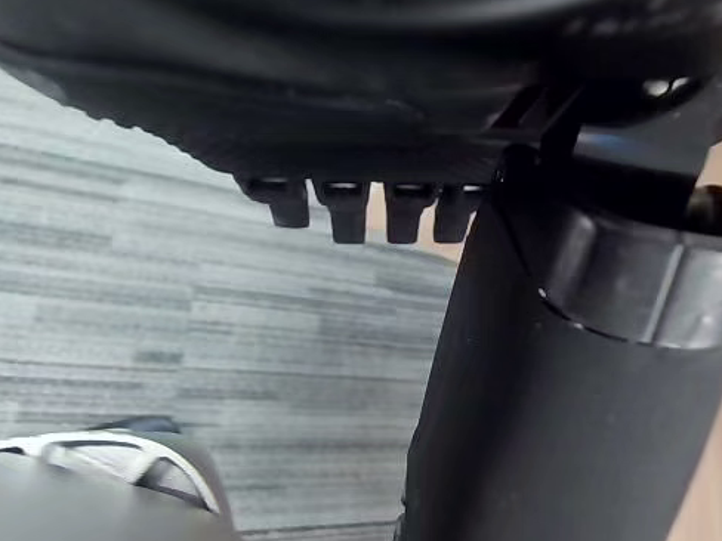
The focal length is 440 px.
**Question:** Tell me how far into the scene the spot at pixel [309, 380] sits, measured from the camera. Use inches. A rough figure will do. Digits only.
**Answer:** 23

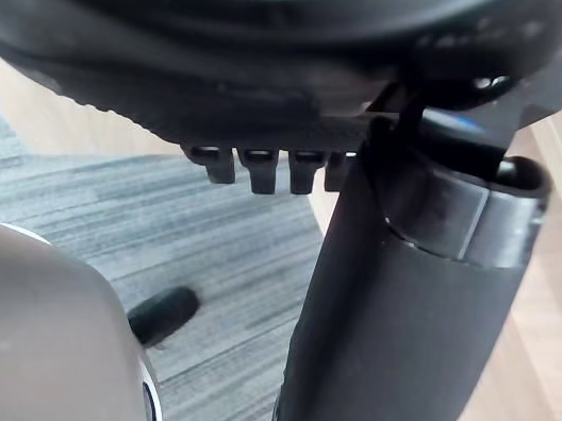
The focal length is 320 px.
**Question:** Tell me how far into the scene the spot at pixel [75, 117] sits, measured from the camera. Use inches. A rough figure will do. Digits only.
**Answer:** 18

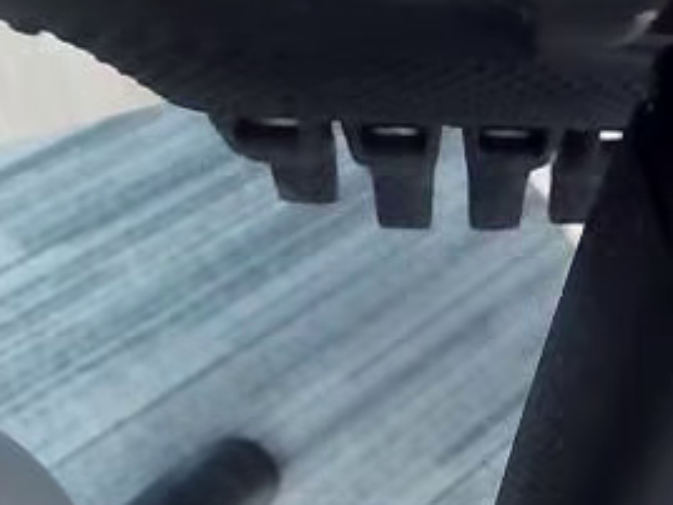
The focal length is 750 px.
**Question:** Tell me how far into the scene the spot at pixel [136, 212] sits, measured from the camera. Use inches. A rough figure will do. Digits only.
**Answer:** 25

